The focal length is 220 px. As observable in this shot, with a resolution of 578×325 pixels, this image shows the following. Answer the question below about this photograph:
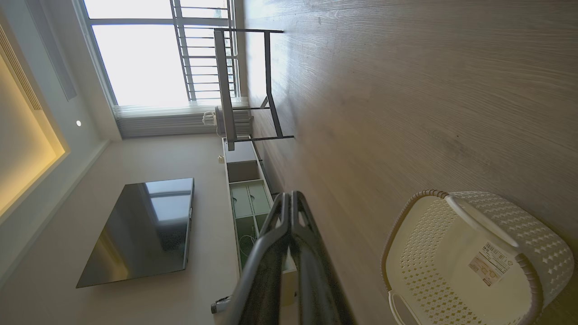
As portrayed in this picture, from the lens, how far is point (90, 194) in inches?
87.96

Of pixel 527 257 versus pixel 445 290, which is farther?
pixel 445 290

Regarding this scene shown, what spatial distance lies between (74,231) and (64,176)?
0.948m

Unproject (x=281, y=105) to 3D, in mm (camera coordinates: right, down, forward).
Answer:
(-58, -453, 1848)

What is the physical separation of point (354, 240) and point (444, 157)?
1.822 ft

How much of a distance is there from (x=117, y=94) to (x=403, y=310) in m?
3.999

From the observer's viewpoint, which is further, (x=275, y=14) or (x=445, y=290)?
(x=275, y=14)

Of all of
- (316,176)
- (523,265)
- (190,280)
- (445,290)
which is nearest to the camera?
(523,265)

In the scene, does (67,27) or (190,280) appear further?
(67,27)

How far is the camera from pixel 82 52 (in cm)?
256.4

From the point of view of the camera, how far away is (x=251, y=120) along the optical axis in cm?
341.3

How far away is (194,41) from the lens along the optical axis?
10.147 ft

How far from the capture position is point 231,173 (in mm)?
2301

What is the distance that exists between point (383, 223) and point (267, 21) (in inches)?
80.03

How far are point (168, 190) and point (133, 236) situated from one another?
58.3 cm

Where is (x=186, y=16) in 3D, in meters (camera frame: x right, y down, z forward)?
(-1.355, -1.919, 2.919)

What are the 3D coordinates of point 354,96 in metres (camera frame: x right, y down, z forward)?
(0.245, -0.239, 0.833)

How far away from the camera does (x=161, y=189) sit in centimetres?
224.8

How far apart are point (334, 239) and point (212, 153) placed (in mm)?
2320

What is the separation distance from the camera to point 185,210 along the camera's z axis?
2.026 m

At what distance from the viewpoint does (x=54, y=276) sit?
4.994 feet

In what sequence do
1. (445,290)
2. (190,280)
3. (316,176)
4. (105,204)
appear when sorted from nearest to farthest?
(445,290), (316,176), (190,280), (105,204)

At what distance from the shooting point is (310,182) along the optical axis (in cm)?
137.5
